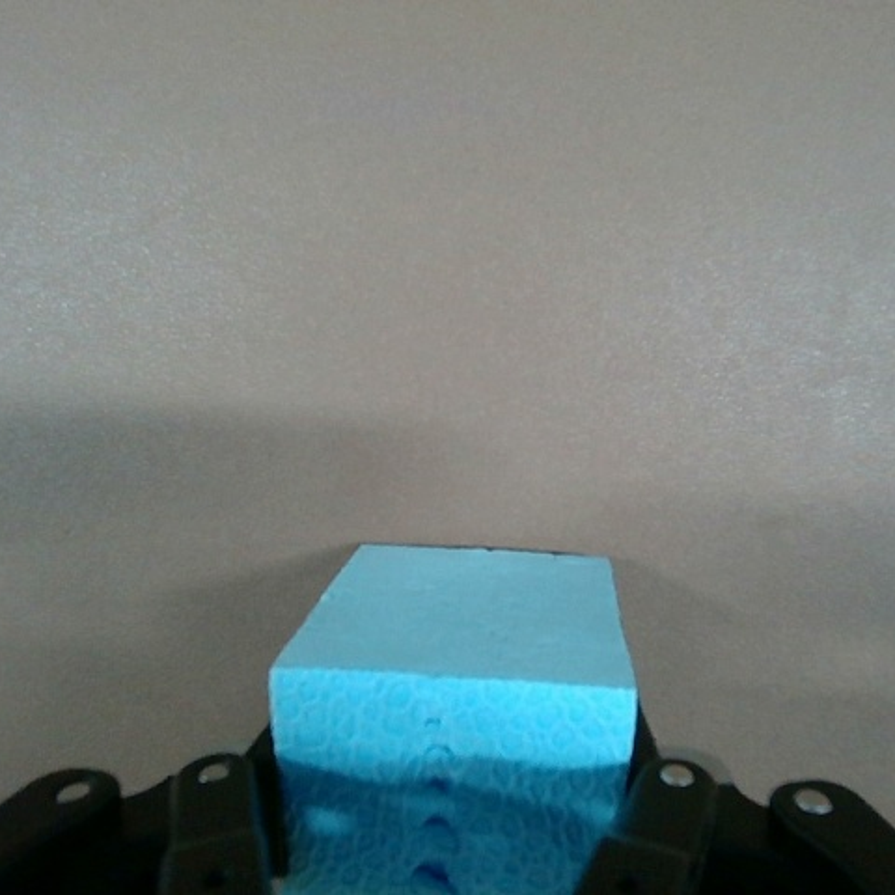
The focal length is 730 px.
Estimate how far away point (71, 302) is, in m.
0.170
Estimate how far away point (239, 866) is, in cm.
8.5
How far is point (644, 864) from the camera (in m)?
0.086
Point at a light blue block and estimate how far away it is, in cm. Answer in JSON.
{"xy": [455, 685], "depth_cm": 11.1}
